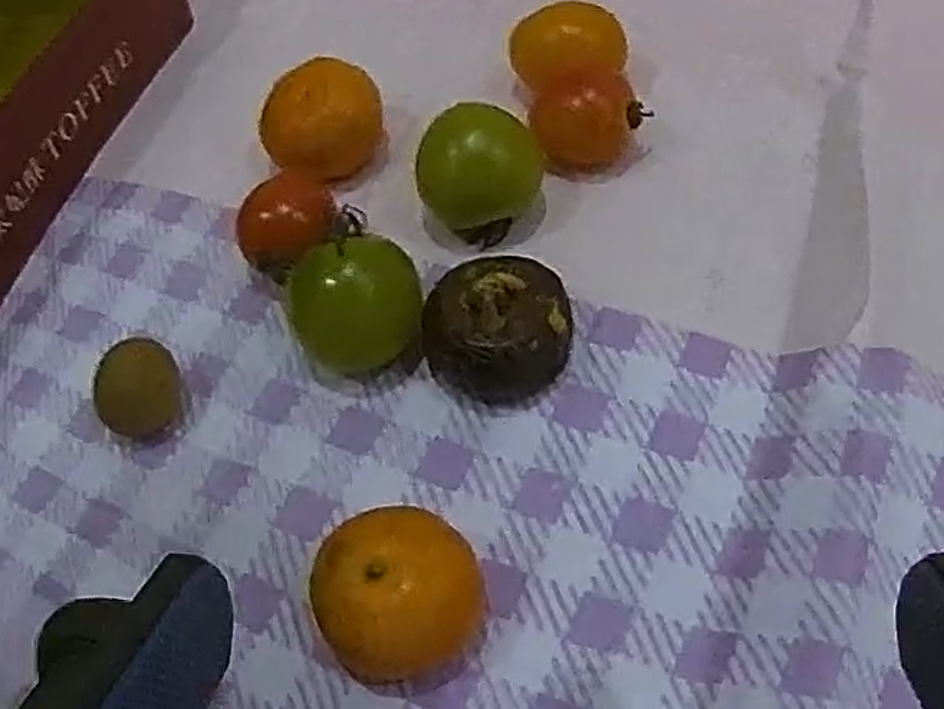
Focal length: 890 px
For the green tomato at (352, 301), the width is 35mm.
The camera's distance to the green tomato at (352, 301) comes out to 215mm.
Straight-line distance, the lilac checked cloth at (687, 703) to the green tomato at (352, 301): 124mm.
